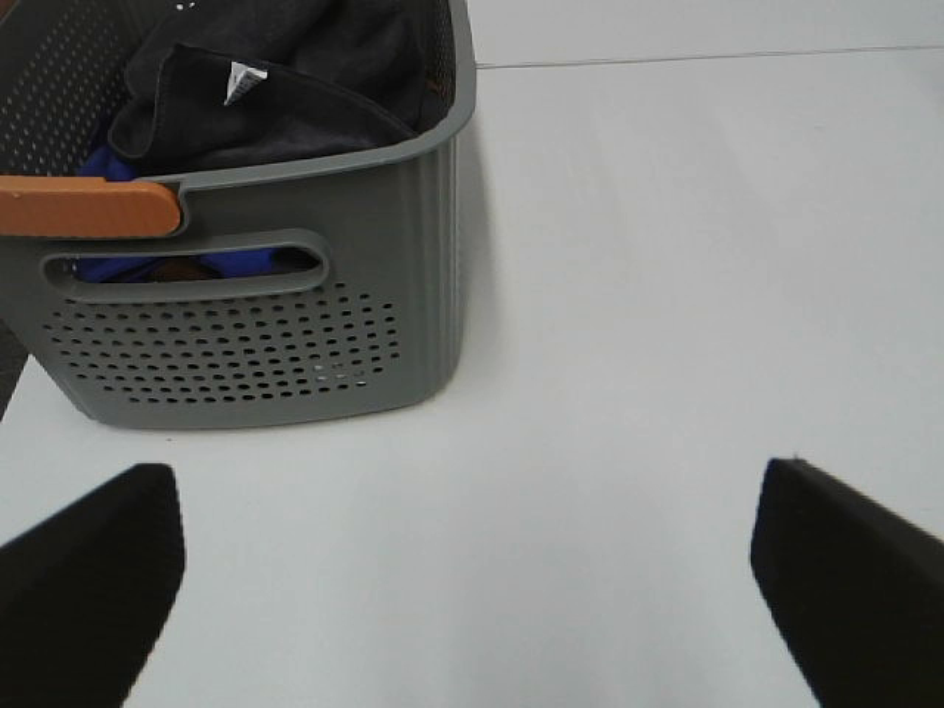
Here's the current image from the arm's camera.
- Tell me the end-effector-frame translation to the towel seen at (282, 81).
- left 11.3 cm, up 5.0 cm, forward 39.2 cm
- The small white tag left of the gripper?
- yes
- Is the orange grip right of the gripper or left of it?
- left
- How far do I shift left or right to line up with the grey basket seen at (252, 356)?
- left 10.5 cm
